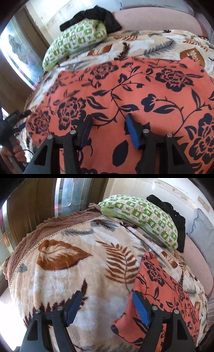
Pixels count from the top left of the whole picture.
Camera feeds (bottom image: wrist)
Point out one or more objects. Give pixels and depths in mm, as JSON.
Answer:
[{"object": "cream blanket", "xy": [80, 265], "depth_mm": 176}]

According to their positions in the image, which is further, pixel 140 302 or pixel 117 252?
pixel 117 252

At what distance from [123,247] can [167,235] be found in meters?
0.287

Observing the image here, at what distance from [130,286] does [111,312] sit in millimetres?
78

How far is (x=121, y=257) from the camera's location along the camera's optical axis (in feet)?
0.764

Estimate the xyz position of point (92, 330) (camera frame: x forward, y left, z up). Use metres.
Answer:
(0.106, 0.023, -0.099)

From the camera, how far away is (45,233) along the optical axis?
0.211 metres

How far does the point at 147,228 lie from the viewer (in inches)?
14.17

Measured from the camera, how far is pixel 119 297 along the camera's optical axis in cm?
15.7

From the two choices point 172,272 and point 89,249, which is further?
point 172,272

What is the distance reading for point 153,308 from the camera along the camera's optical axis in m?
0.067

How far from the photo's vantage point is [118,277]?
0.618 feet

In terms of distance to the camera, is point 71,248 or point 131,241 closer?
point 71,248

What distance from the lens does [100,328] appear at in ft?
0.367

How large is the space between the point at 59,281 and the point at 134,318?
149 millimetres

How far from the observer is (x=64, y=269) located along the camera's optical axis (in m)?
0.160

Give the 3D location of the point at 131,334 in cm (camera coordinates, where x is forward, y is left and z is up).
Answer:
(8.7, -3.6, -9.4)

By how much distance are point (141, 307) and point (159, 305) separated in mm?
108
